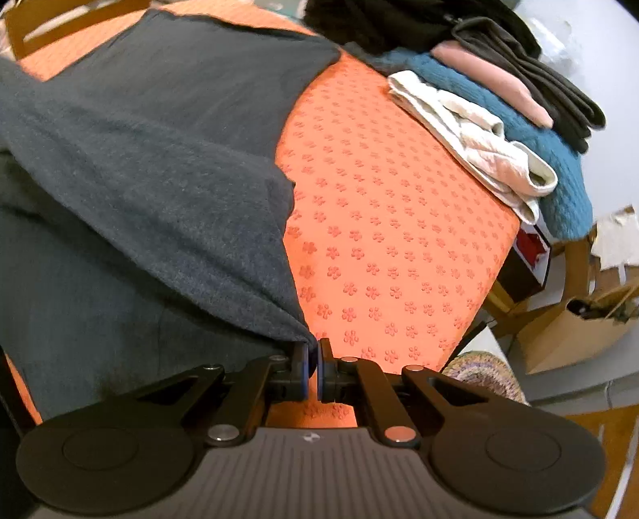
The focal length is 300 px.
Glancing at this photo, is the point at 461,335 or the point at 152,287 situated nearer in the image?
the point at 152,287

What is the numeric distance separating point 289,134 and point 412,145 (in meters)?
0.169

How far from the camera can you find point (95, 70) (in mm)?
263

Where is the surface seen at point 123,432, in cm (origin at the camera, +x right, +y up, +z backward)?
(-4.1, -3.6, -4.6)

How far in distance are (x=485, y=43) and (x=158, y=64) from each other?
455mm

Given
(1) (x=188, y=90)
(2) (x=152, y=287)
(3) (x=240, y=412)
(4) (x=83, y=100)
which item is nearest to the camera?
(3) (x=240, y=412)

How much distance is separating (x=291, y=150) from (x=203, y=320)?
0.665 ft

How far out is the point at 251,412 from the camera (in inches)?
2.41

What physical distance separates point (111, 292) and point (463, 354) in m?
0.713

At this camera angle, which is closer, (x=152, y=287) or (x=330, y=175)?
(x=152, y=287)

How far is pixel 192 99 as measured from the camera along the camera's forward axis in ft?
0.910

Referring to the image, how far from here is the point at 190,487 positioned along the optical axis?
0.036m

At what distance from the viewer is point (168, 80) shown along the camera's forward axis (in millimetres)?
284

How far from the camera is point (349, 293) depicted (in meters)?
0.235

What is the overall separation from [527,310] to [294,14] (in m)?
1.011

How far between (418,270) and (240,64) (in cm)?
33.9

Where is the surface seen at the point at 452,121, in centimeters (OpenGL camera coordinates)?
(19.5, 20.1, -37.6)

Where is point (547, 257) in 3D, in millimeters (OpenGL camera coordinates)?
(788, 16, -821)

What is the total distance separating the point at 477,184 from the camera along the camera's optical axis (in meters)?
0.379

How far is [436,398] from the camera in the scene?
6.5 cm

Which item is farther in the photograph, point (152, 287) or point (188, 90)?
point (188, 90)

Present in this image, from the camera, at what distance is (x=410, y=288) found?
0.843ft

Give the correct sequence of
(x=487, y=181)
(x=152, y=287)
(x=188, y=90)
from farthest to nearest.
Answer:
(x=487, y=181), (x=188, y=90), (x=152, y=287)
